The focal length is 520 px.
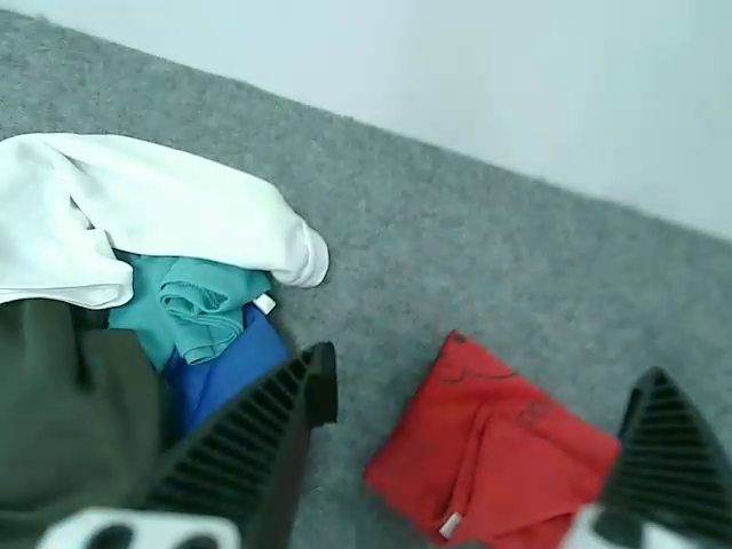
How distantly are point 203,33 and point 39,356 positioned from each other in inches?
12.95

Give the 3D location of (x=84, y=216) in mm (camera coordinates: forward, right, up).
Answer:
(313, -170, 35)

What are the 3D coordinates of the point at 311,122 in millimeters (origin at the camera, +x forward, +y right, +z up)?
(496, -51, 146)

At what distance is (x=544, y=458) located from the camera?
0.36 m

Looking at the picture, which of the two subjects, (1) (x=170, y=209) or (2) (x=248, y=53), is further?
(2) (x=248, y=53)

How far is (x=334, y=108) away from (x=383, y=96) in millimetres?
51

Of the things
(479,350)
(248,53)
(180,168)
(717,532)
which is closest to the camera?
(717,532)

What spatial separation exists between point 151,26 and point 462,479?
1.490 ft

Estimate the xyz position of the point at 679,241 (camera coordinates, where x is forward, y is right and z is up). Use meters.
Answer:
(0.562, 0.342, 0.036)

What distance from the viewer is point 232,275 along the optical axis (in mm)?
334

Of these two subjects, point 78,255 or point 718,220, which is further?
point 718,220

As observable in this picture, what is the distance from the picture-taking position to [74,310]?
293 millimetres

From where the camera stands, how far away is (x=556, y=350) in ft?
1.47

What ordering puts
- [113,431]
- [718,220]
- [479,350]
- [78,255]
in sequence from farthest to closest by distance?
[718,220]
[479,350]
[78,255]
[113,431]

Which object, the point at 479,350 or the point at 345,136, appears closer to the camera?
the point at 479,350

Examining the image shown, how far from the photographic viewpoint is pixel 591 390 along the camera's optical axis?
0.44 m

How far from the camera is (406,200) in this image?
19.00 inches

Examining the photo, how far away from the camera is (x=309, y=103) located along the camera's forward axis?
1.666 feet

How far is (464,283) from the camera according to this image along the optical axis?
0.46m

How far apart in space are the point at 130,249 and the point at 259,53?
0.24 m

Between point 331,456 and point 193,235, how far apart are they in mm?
173

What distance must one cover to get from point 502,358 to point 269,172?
25.6 cm

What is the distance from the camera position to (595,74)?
0.45 m
